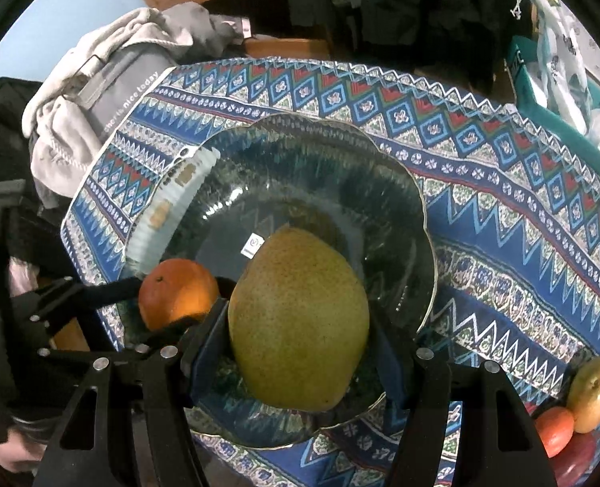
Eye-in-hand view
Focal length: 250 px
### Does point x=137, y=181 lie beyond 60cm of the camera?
No

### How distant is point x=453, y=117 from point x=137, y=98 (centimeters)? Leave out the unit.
53.1

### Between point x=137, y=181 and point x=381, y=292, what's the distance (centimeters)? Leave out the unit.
33.9

